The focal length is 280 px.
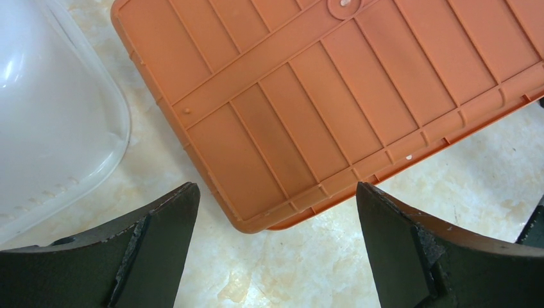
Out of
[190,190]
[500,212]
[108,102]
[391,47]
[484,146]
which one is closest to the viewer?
[190,190]

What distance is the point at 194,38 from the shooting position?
0.22 meters

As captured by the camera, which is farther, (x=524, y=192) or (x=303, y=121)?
(x=524, y=192)

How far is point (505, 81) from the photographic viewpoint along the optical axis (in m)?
0.18

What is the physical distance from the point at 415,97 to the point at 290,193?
116 millimetres

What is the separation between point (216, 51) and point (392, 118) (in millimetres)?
142

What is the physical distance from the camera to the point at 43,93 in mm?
193

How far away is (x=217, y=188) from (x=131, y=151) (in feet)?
0.45

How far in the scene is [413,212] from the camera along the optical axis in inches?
3.92

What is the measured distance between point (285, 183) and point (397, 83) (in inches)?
4.36

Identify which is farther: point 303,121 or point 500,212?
point 500,212

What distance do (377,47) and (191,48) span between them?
0.463 ft

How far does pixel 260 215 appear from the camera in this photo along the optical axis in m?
0.24

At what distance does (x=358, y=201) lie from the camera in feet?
0.48

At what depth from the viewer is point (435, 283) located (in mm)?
76

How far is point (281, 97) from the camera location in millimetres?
211

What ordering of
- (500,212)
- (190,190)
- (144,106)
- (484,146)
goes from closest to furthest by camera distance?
(190,190) < (144,106) < (500,212) < (484,146)

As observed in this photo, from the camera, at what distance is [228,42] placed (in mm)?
212

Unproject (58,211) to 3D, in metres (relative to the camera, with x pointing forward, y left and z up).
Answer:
(0.275, 0.219, -0.058)

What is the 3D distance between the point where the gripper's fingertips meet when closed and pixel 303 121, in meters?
0.08

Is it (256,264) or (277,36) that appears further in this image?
(256,264)

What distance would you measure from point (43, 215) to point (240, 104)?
0.750 ft

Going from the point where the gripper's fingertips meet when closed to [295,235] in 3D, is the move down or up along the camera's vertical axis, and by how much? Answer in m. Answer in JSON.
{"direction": "down", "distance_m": 0.079}

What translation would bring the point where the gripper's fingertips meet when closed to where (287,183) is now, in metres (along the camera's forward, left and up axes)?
(0.076, -0.009, -0.004)

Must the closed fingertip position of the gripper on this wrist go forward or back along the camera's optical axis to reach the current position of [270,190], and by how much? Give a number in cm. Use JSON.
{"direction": "forward", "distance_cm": 8.2}

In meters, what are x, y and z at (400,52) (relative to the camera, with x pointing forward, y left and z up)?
(0.185, -0.083, 0.068)

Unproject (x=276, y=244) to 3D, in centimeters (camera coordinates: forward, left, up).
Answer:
(32.4, 0.0, -10.6)
